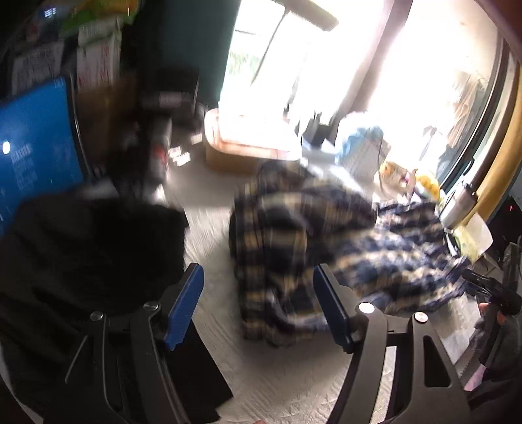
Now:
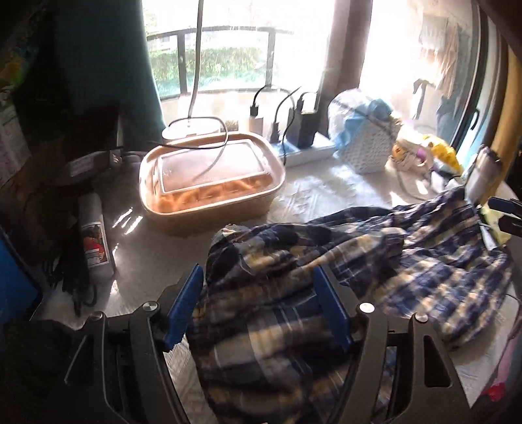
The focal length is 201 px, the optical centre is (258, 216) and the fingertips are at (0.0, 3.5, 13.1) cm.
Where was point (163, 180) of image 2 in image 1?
[221, 129]
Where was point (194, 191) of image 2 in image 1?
[240, 143]
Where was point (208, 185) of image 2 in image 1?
[249, 143]
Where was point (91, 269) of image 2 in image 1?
[149, 168]
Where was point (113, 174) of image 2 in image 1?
[184, 115]
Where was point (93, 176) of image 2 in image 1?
[174, 108]
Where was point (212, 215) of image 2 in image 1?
[247, 164]
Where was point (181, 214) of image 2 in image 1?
[229, 154]
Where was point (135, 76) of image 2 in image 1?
[216, 57]
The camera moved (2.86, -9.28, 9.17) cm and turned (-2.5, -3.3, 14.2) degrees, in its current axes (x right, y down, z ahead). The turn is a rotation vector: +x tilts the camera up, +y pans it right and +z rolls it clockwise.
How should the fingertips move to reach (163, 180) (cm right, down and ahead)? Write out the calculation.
Match in image 1: (221, 129)
Lens distortion: too large to triangulate
Depth by eye ≈ 20.0 cm
Right of the camera ≈ -10.5 cm
Down from the camera ≈ -3.9 cm
Offset = (right, down, depth) - fingertips = (-10.5, -3.9, 20.0) - (0.0, 3.5, 13.1) = (-10.5, -7.4, 6.9) cm
Between the fingers? no
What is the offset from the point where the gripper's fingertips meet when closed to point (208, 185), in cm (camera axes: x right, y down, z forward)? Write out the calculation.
Match in image 1: (249, 143)
Lens distortion: too large to triangulate
Depth by eye ≈ 20.6 cm
Right of the camera ≈ -5.3 cm
Down from the camera ≈ -3.3 cm
Offset = (right, down, depth) - fingertips = (-5.3, -3.3, 20.6) - (0.0, 3.5, 13.1) = (-5.3, -6.8, 7.5) cm
Between the fingers? no
